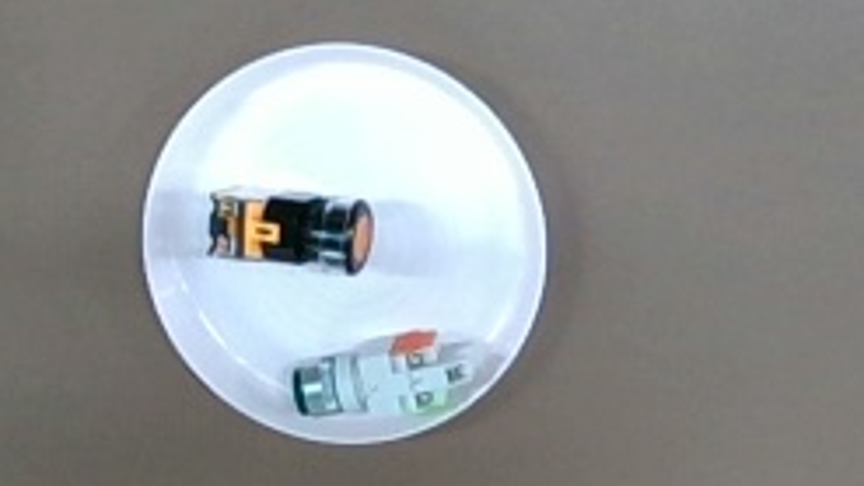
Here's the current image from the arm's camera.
[request] Depth of the white plate from the viewer in centimetres? Just the number.
[reply] 61.2
[request] Please work out how wide the white plate is. In centimetres, please. Just the number.
[reply] 18.2
